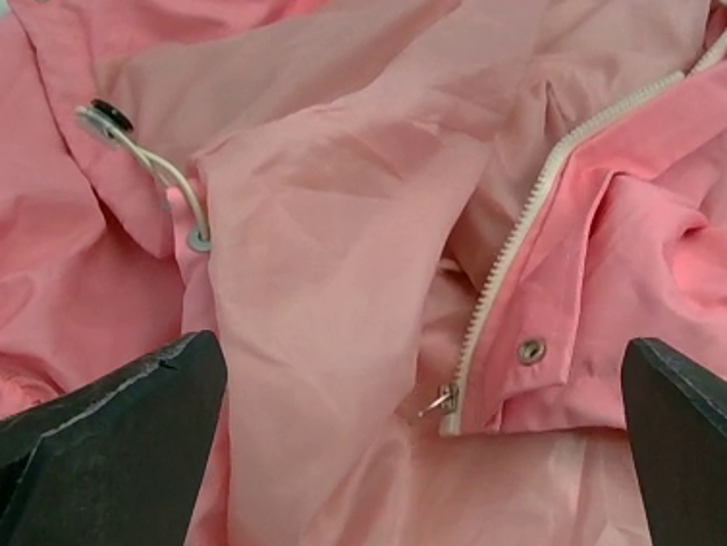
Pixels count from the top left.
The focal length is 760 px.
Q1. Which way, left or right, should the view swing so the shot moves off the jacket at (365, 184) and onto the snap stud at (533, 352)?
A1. Right.

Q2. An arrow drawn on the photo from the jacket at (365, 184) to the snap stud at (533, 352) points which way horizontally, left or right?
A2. Right.

